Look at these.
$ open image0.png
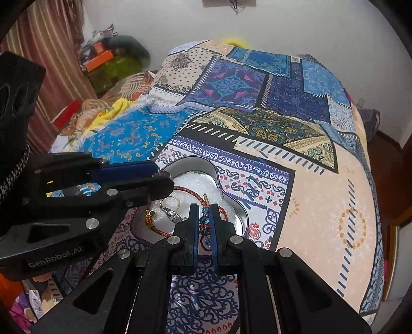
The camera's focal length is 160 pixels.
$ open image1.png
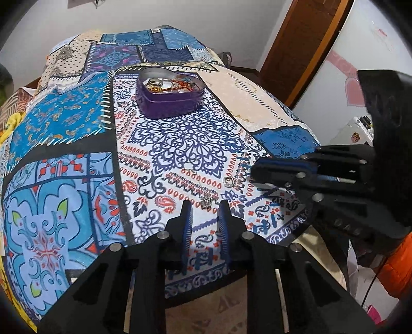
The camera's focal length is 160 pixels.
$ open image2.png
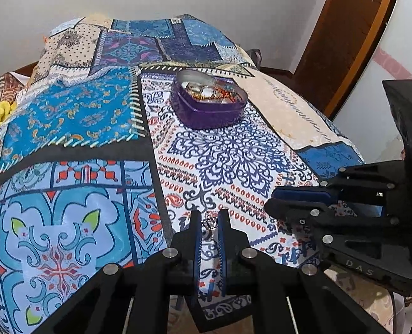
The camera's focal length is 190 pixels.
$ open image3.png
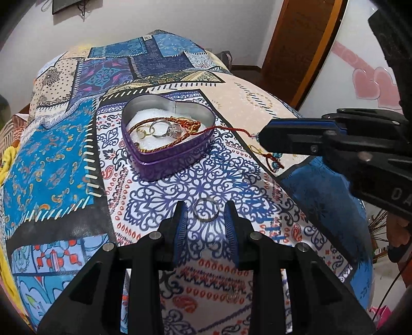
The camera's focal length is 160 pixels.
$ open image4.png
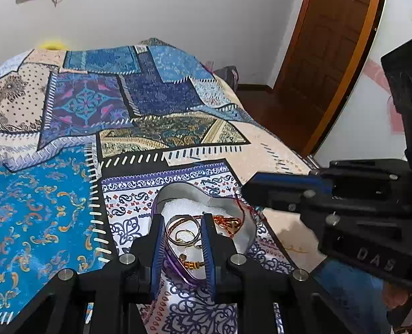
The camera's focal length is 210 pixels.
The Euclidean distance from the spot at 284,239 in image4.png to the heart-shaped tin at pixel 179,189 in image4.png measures five inches.
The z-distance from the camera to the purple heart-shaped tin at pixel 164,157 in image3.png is five inches.
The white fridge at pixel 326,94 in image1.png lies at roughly thirty-one inches from the camera.
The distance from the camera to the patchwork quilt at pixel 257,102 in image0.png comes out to fourteen inches.
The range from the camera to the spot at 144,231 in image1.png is four inches.
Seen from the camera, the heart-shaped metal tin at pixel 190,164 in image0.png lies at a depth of seven inches.
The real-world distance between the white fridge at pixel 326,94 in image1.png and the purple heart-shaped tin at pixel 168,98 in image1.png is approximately forty-six inches.
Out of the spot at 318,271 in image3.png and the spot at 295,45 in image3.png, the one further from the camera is the spot at 295,45 in image3.png.
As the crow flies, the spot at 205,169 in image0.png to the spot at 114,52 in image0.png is sixty-four inches.
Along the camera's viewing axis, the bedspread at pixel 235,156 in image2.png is eight inches out.
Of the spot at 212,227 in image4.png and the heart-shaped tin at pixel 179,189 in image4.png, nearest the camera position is the spot at 212,227 in image4.png.
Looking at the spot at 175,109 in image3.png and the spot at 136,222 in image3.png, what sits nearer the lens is the spot at 136,222 in image3.png.
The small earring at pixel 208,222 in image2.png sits six inches from the camera.
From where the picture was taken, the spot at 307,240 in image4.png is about nine inches away.
